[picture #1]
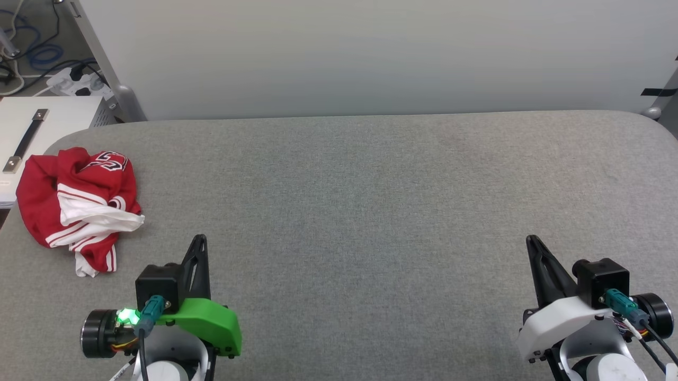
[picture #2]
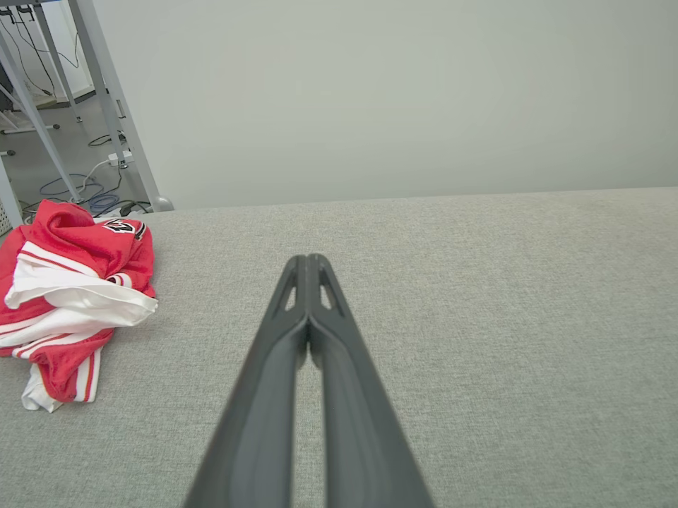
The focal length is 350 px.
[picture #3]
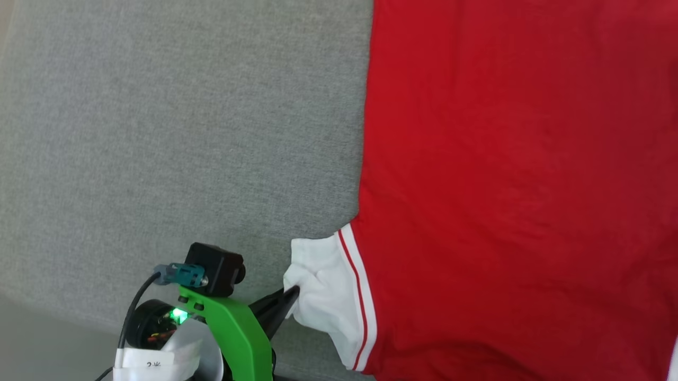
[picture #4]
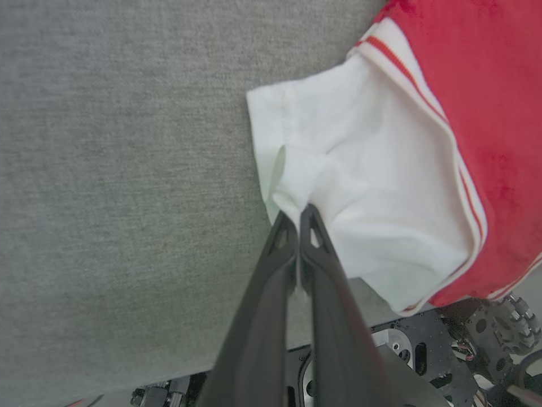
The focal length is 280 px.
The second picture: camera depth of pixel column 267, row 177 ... 0.687 m
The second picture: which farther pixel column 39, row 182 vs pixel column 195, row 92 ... pixel column 39, row 182
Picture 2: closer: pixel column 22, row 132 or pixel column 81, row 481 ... pixel column 81, row 481
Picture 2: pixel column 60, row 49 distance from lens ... 1.946 m
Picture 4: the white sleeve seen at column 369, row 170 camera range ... 0.113 m
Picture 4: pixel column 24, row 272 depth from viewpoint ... 0.105 m
